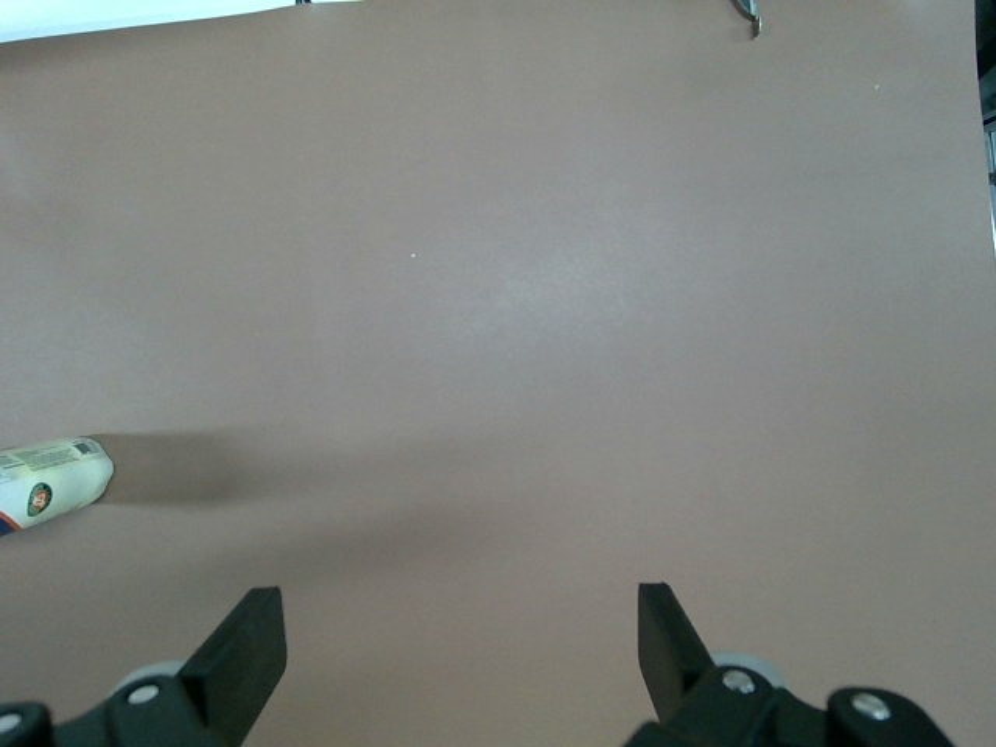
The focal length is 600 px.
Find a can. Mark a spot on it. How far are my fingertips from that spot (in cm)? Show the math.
Where the fingertips would meet: at (461, 595), depth ≈ 16.4 cm
Can: at (50, 483), depth ≈ 52.8 cm
Forward = object depth - fingertip depth = 52.8 - 16.4 = 36.4 cm
Right of the fingertips ≈ -38.9 cm
Down from the fingertips ≈ 3.5 cm
Straight-line distance = √(forward² + right² + down²) = √(36.4² + (-38.9)² + 3.5²) = 53.4 cm
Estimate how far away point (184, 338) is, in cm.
63.0
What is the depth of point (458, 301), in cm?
64.5
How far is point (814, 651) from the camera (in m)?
0.684
